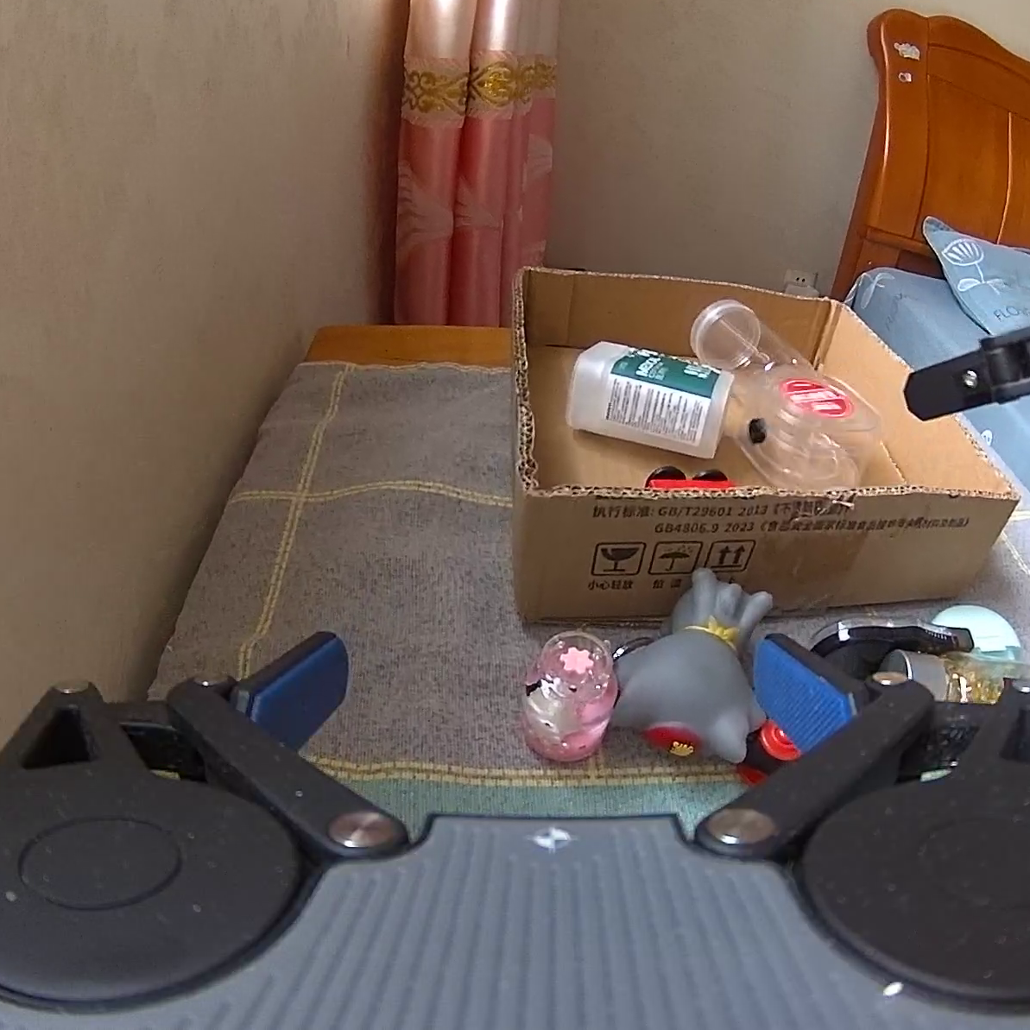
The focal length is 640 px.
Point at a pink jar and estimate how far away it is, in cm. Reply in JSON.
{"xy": [570, 707], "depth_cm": 20.8}
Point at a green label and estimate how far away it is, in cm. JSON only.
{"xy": [668, 373], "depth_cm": 32.5}
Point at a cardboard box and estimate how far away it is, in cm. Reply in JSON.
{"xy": [767, 547], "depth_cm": 25.6}
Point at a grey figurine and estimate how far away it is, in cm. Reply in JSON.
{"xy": [698, 677], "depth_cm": 21.5}
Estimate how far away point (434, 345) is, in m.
0.464
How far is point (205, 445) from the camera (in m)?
0.308
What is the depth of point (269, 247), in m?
0.374
